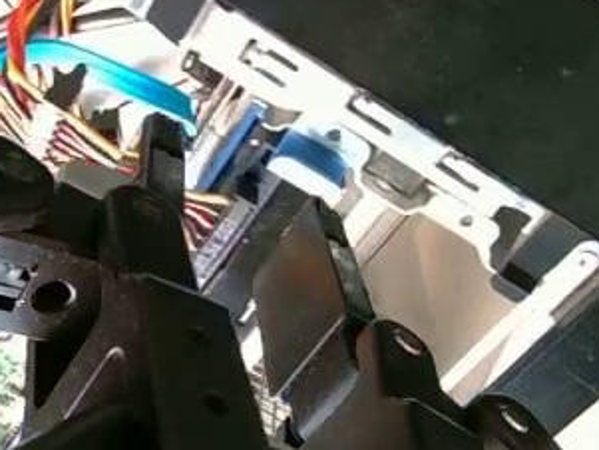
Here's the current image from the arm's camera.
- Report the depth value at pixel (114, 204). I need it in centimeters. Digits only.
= 11
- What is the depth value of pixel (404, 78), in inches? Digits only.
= 6
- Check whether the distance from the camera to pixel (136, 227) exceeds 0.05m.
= yes
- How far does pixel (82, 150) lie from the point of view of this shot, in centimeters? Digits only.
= 18
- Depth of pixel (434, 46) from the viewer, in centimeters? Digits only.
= 15
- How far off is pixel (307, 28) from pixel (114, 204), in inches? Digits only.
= 2
